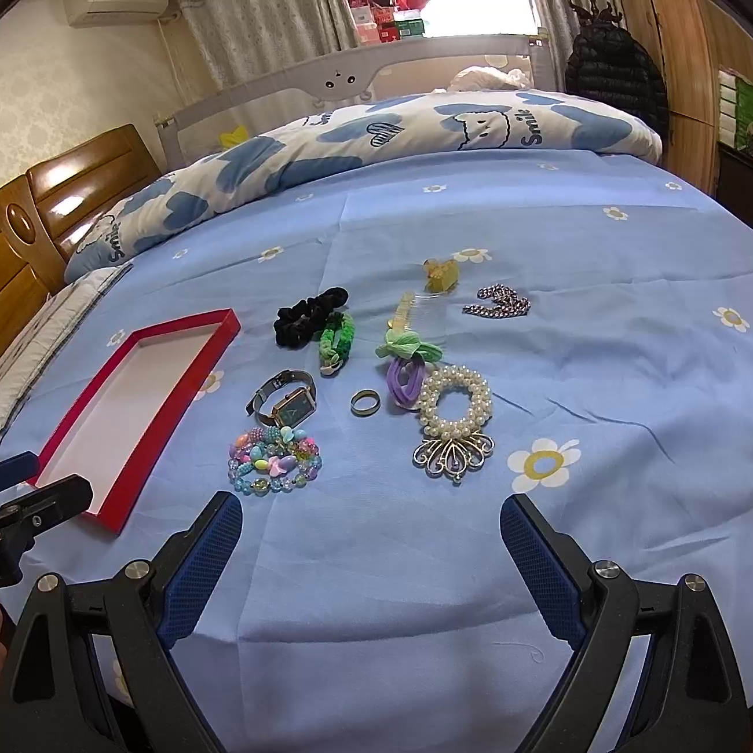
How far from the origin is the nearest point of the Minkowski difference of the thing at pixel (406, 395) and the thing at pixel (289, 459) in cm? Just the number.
6.5
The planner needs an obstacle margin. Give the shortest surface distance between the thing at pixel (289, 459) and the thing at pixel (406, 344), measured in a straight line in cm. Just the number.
8.6
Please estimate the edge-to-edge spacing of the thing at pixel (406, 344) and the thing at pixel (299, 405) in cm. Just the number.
6.0
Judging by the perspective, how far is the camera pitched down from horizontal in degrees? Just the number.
41
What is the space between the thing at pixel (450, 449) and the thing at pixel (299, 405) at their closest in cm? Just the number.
8.5
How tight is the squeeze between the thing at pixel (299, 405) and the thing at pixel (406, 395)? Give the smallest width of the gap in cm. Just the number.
6.3
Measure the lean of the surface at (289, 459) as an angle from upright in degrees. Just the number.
82
